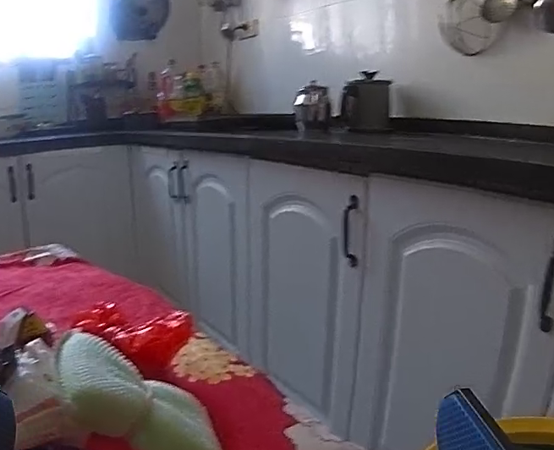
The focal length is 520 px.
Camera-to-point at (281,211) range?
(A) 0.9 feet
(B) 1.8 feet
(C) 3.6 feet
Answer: C
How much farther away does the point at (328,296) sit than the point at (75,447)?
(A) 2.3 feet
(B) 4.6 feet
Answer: A
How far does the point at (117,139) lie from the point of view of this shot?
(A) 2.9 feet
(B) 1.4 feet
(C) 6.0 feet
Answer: C
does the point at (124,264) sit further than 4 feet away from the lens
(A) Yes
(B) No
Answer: A
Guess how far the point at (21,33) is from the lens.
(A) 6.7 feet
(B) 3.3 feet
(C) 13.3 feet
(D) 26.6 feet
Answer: A
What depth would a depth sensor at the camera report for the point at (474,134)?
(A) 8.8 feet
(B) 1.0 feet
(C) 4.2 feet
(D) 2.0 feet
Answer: C
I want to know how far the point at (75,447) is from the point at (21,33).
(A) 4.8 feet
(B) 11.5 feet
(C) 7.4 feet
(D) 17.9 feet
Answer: C
